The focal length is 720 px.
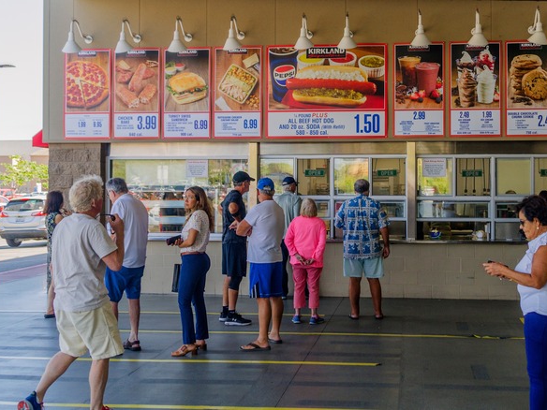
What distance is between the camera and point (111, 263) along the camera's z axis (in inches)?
212

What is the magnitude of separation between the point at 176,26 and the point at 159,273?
4096mm

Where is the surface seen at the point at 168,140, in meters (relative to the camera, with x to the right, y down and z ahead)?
(-1.77, -1.08, 12.06)

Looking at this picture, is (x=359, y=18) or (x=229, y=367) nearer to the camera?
(x=229, y=367)

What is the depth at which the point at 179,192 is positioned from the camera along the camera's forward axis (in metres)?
12.3

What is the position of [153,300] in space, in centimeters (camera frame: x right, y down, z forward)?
(-194, 155, 1158)

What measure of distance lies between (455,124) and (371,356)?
5.06m

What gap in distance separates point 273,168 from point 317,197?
2.88 feet

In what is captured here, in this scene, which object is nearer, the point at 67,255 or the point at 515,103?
the point at 67,255

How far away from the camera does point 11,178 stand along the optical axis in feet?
160

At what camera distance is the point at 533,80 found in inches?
445

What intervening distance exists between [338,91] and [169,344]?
17.3ft

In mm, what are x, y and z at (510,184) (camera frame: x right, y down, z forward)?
(3857, -327, 11606)

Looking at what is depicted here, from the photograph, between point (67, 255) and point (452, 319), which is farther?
point (452, 319)

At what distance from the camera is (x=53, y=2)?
12.3 meters

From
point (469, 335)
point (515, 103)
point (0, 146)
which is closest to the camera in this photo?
point (469, 335)

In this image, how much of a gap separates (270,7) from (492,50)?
144 inches

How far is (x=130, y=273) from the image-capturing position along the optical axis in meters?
7.92

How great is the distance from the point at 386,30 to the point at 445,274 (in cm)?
405

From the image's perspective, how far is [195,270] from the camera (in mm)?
7563

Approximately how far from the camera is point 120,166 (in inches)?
488

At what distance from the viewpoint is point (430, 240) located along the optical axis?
1152 centimetres

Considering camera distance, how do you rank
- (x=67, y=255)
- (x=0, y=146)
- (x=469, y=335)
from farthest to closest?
(x=0, y=146) > (x=469, y=335) > (x=67, y=255)
